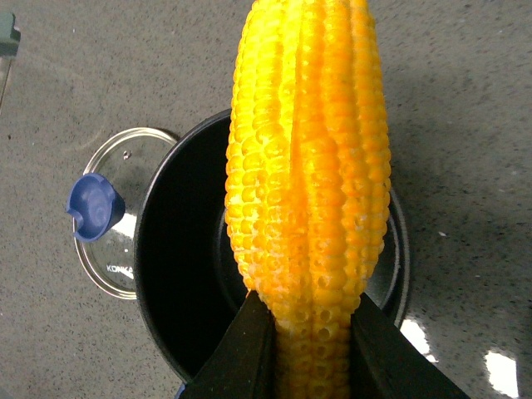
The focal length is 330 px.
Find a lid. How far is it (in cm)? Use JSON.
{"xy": [105, 199], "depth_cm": 27.1}
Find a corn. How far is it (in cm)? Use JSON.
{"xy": [307, 186], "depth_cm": 7.6}
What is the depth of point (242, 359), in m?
0.065
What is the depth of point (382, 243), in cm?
8.5
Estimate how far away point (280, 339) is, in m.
0.077
